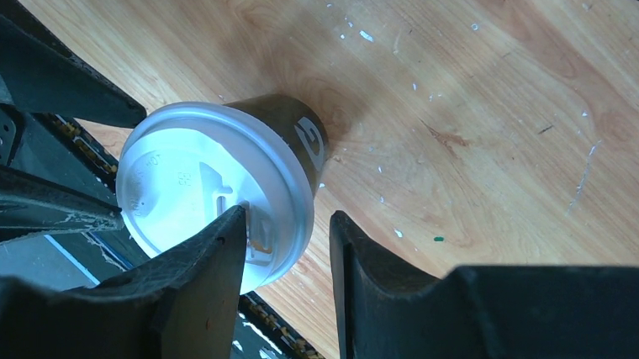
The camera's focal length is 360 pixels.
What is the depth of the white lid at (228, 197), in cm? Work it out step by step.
Physical size ≈ 8.5 cm
Endpoints: (122, 155), (311, 230)
Size in pixels = √((311 − 122)² + (230 − 155)²) = 203 px
Distance from the camera = focal length × physical size / size in pixels = 360 × 8.5 / 203 = 15.1 cm
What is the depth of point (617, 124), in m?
0.173
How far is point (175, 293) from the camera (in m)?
0.068
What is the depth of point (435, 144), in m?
0.207
